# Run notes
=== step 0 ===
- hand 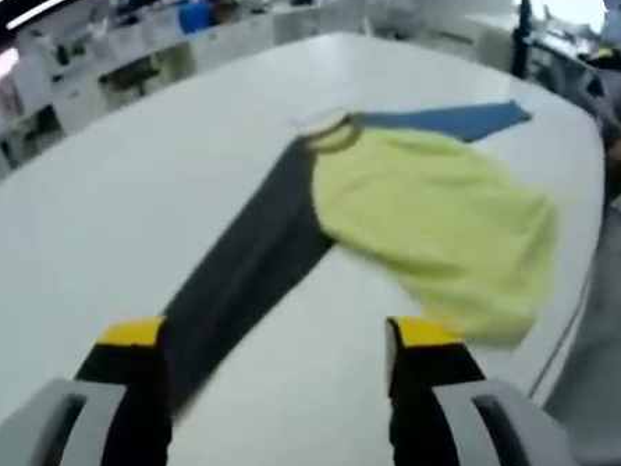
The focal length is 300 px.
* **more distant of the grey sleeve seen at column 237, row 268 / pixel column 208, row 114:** pixel column 208, row 114
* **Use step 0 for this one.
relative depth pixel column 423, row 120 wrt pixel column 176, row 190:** 0.084m
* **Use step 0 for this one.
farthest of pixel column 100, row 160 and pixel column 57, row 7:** pixel column 57, row 7
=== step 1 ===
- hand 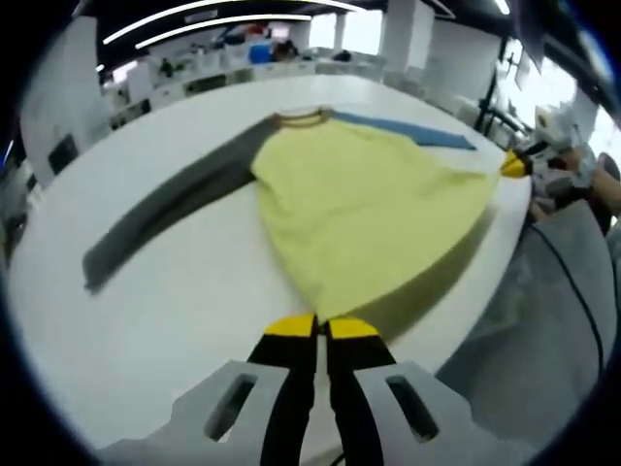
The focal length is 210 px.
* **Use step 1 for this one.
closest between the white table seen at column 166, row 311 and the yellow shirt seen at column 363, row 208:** the white table
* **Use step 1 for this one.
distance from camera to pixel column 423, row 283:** 0.183m
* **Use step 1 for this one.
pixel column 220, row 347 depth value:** 0.134m
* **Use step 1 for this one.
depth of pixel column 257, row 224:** 0.222m
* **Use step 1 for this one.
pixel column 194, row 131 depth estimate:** 0.392m
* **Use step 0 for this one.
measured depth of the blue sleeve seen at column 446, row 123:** 0.512m
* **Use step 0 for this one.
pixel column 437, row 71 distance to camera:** 0.719m
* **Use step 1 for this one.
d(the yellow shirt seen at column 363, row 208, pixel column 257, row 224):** 0.119m
